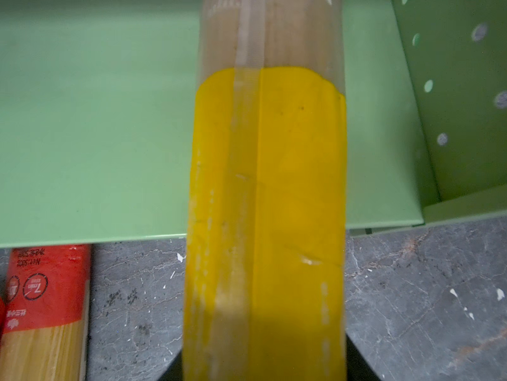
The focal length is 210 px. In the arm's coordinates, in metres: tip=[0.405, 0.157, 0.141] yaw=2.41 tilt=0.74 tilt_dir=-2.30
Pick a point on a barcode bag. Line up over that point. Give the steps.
Barcode bag: at (41, 353)
Going straight down, the gripper lands at: (273, 310)
Offset right in the picture ≈ -0.191 m
Offset up in the picture ≈ -0.051 m
Picture right, in the arm's axes = (cos(yaw), sin(yaw)) = (cos(2.41), sin(2.41)) = (-0.744, 0.668)
Picture up, in the arm's axes = (-sin(yaw), cos(yaw)) = (-0.668, -0.744)
Move = offset right × picture right + offset up × picture up = -0.191 × (-0.744, 0.668) + (-0.051) × (-0.668, -0.744) = (0.176, -0.090) m
Goal = tip + move = (0.405, 0.157) + (0.176, -0.090) = (0.581, 0.067) m
Distance to move = √(0.176² + (-0.090)²) = 0.198 m
Lined up before moving (within 0.02 m)? 0.198 ≥ 0.02, so no
